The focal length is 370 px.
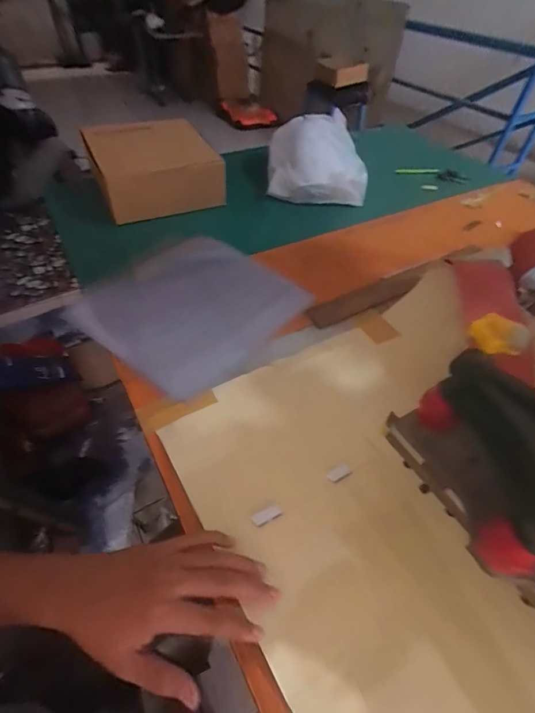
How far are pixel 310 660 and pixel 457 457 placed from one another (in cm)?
22.2

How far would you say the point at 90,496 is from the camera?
4.143ft

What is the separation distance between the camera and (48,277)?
1.937 metres

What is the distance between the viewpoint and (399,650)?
1.125 ft

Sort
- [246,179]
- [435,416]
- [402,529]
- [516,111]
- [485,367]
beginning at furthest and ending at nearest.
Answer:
1. [516,111]
2. [246,179]
3. [402,529]
4. [435,416]
5. [485,367]

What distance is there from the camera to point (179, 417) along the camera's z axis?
0.491 meters

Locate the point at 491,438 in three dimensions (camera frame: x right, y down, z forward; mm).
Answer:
(184, 67, 303)

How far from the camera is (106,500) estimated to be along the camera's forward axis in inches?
50.10

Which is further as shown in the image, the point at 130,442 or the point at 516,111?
the point at 516,111

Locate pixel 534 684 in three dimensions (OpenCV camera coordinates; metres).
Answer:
(0.238, 0.292, 0.330)

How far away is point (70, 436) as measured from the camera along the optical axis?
133.3 centimetres

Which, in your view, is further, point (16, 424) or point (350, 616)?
point (16, 424)

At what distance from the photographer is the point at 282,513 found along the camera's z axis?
40.3 cm

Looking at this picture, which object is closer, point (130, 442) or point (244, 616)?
point (244, 616)

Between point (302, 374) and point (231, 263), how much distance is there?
296 millimetres

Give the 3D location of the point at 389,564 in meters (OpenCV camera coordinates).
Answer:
(0.129, 0.221, 0.393)

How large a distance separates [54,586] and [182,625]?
0.112 m

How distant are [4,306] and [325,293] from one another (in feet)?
5.988

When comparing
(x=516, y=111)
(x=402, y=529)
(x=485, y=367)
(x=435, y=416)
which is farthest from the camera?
(x=516, y=111)

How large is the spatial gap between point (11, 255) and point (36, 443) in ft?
4.740

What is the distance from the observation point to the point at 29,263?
2.026 metres

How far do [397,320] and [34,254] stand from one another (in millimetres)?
2179

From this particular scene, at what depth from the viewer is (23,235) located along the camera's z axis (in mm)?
2199
